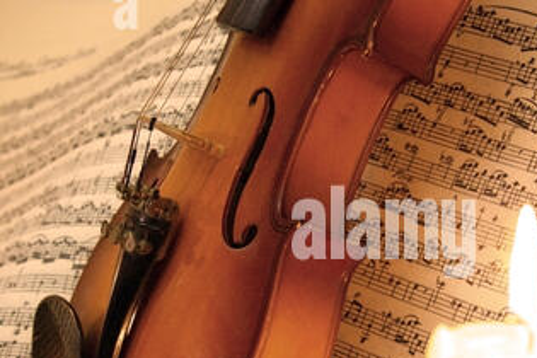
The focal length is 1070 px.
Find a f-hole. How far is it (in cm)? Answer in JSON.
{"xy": [248, 173], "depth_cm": 43.5}
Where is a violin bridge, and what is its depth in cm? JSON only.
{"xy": [186, 137], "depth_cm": 46.0}
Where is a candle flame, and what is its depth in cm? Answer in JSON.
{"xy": [527, 273], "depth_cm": 33.1}
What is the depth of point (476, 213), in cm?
47.3
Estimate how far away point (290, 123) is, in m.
0.430
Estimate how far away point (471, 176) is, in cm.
48.1
